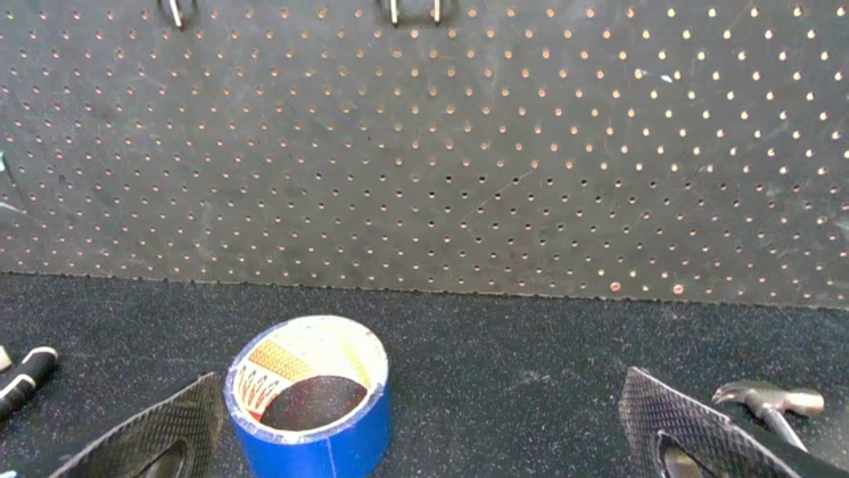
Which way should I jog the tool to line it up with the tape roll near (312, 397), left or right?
left
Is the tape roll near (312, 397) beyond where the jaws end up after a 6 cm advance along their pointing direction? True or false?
true
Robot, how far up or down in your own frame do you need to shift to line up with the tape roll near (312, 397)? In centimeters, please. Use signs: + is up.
-15.2
